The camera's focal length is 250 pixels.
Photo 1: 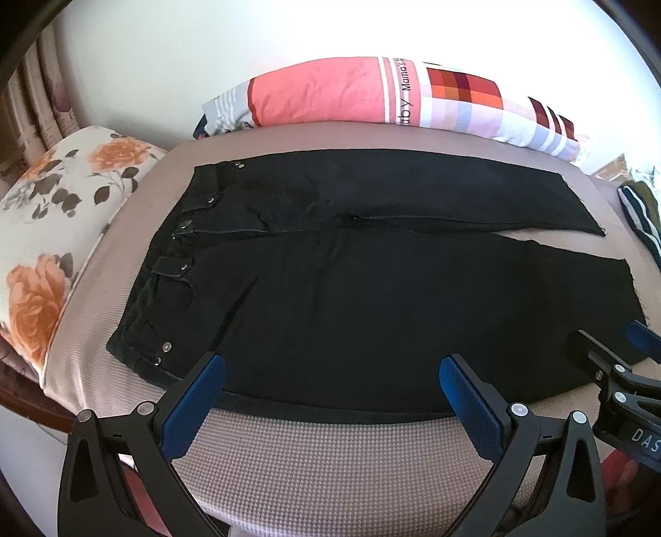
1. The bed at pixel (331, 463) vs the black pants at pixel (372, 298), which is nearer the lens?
bed
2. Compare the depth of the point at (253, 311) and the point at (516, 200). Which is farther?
point at (516, 200)
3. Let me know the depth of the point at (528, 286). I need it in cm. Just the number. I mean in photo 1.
21.8
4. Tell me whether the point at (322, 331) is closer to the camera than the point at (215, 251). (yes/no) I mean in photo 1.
yes
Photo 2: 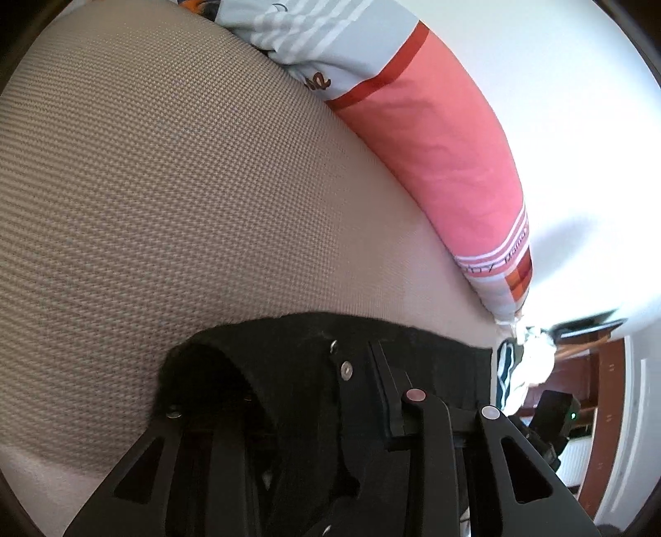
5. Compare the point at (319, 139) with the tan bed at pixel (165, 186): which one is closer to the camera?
tan bed at pixel (165, 186)
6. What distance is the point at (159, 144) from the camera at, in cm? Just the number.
8.0
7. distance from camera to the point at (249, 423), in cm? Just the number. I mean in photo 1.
16.8
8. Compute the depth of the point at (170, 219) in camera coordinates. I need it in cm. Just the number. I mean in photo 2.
8.4
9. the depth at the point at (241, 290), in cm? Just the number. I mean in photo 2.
10.4
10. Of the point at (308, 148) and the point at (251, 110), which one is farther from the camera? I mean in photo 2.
point at (308, 148)
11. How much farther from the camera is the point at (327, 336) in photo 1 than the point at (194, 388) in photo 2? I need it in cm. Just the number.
12.9
